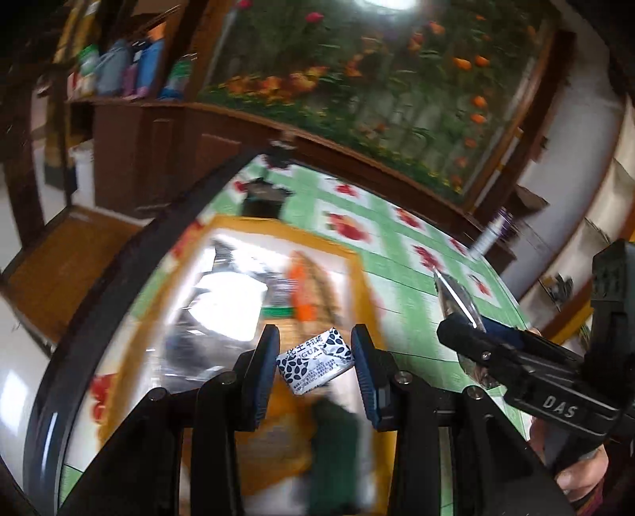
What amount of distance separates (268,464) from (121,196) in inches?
63.99

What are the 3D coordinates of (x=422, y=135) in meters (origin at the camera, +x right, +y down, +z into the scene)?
(0.634, -0.776, 1.190)

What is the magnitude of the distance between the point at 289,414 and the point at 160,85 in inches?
61.59

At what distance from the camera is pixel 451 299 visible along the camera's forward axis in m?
0.137

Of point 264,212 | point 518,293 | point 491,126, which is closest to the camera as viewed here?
point 264,212

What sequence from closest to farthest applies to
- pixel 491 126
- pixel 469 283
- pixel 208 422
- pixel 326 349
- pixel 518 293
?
pixel 208 422 < pixel 326 349 < pixel 469 283 < pixel 491 126 < pixel 518 293

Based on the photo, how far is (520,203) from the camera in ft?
4.265

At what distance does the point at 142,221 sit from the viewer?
48.75 inches

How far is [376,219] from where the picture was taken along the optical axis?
546mm

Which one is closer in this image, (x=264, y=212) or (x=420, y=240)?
(x=264, y=212)

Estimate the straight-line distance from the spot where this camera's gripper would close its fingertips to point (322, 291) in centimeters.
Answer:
11.6

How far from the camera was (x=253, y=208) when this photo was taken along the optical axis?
0.303m

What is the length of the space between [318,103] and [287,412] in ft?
4.412

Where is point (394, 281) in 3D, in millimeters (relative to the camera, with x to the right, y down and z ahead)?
(129, 24, 382)

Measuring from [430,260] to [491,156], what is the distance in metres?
1.322

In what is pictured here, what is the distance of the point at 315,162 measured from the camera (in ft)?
3.981

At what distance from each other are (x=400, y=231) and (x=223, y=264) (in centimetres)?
46.5

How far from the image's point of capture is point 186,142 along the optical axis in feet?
3.610

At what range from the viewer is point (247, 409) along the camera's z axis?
0.219ft

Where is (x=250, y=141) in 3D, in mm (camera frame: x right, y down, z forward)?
(-344, -659, 1134)

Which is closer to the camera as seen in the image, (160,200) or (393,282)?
(393,282)

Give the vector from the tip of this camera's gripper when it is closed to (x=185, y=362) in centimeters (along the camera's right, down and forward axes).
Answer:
(-8.5, 2.8, 0.5)

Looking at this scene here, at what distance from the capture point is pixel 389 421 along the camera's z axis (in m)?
0.064

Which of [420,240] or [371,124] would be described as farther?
[371,124]

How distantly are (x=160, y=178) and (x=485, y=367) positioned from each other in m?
1.601

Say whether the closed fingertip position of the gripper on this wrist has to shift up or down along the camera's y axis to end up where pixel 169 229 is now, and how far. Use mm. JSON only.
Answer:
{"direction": "up", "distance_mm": 78}

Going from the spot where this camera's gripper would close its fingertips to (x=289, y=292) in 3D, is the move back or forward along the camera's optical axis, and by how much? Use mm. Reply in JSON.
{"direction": "forward", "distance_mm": 98}
